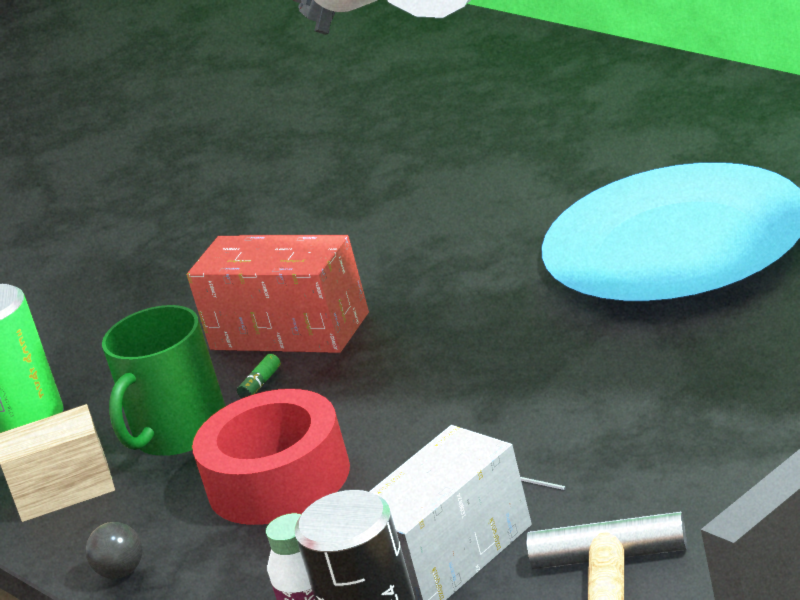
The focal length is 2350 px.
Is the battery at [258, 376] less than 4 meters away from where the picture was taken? yes
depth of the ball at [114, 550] roughly 1.76 meters
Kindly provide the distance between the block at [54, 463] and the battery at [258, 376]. roughly 0.20 meters
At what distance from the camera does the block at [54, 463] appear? roughly 1.87 meters
